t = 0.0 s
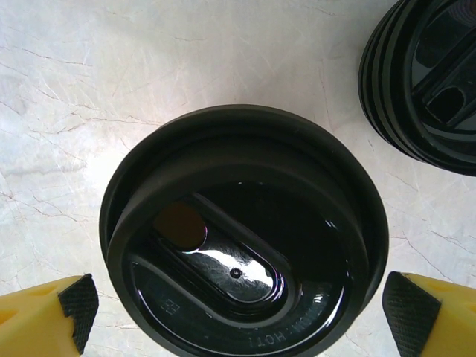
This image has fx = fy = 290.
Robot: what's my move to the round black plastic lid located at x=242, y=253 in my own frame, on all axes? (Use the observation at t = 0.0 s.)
Right: 1 mm, up: 20 mm and back: 6 mm
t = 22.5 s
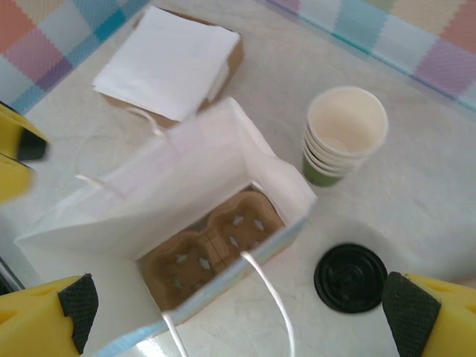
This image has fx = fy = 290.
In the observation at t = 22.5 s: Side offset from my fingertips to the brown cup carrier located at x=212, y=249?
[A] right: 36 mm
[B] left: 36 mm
[B]
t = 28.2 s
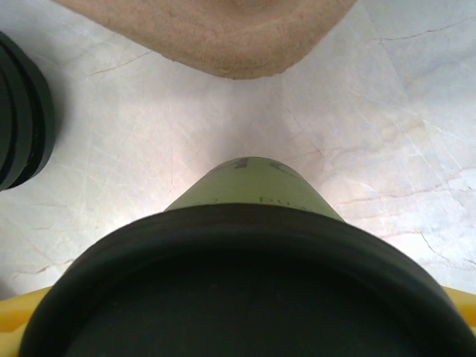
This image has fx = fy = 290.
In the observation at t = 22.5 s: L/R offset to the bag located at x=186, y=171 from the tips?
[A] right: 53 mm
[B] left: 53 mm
[B]
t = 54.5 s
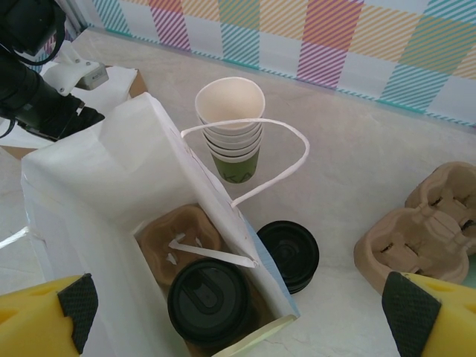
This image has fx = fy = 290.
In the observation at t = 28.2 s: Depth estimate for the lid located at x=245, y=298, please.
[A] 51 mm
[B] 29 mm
[A]
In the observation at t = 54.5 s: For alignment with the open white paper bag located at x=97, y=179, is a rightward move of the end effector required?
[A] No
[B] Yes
[A]
